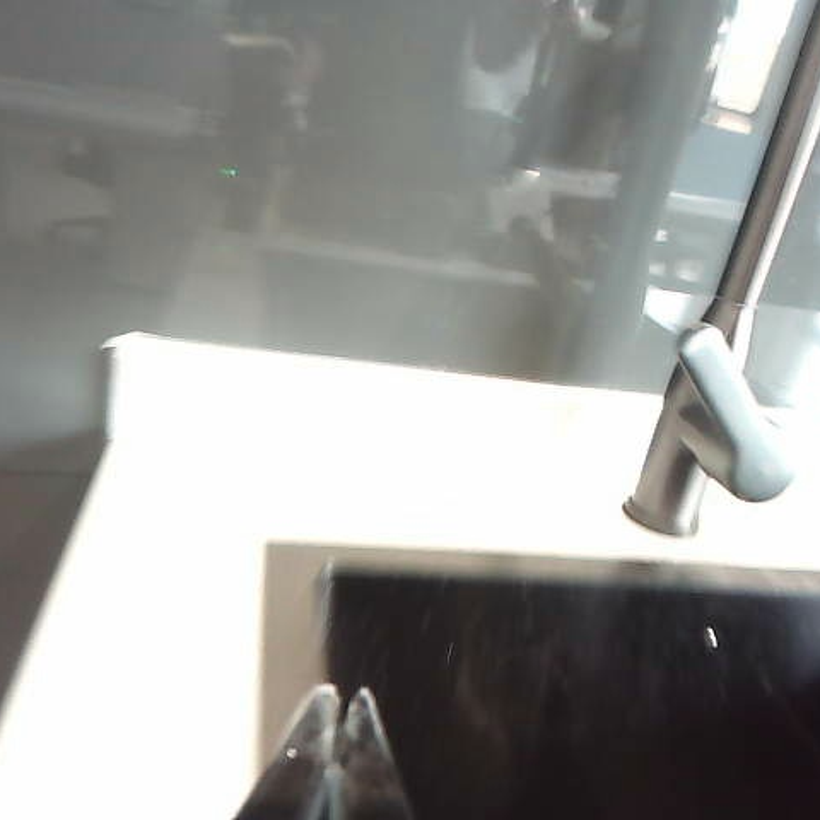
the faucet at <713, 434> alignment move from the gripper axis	right by 6.3 inches, down by 4.9 inches
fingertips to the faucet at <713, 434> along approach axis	11.1 inches
